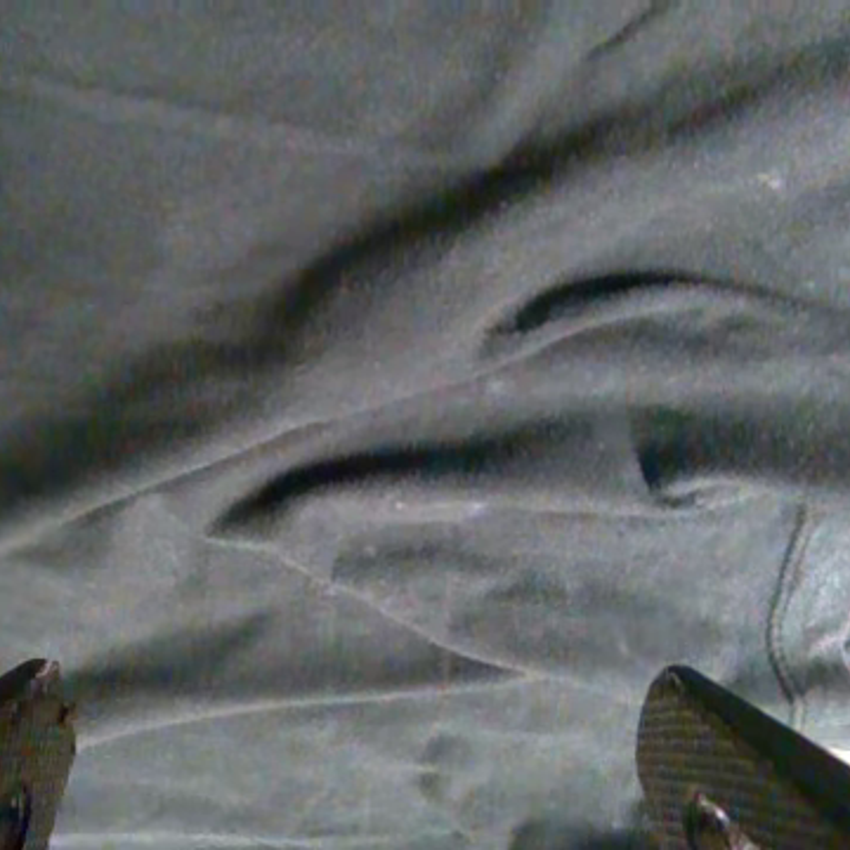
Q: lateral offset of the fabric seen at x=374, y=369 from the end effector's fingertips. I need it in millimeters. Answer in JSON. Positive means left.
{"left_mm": -4}
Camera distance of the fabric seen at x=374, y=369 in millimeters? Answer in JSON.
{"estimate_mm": 191}
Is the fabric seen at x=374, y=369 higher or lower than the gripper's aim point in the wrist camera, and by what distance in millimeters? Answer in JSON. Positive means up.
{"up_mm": 4}
